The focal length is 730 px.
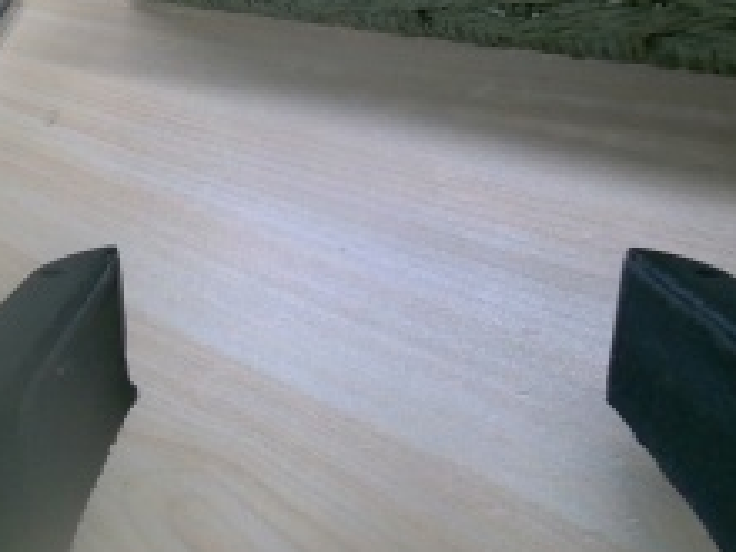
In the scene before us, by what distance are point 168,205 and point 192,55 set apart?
0.166 ft

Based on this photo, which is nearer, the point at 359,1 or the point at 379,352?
the point at 379,352

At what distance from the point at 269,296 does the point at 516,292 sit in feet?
0.18

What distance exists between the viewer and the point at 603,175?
0.15m

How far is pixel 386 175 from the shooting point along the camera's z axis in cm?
16.8

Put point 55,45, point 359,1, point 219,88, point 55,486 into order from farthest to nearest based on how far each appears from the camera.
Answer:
point 55,45, point 219,88, point 359,1, point 55,486

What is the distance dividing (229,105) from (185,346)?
68 millimetres

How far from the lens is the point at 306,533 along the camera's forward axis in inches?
5.66

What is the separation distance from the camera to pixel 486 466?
13.6cm

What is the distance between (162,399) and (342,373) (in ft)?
0.15

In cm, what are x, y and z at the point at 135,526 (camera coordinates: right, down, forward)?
(-5.1, 5.5, 15.8)

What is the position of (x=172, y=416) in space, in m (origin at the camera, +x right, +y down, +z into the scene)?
(-0.045, 0.032, 0.165)

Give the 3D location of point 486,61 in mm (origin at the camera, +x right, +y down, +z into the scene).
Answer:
(27, -50, 169)

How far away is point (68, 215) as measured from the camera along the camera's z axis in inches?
8.03

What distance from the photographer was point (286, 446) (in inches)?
5.99

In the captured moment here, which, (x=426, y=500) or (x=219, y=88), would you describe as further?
(x=219, y=88)

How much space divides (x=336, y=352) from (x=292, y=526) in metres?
0.04

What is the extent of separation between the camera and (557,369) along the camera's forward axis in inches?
5.44

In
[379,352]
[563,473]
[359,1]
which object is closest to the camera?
[563,473]

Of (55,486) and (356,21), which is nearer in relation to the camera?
(55,486)

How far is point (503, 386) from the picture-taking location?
141 mm

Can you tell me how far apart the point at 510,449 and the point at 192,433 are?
0.07 meters

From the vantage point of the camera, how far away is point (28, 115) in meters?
0.23
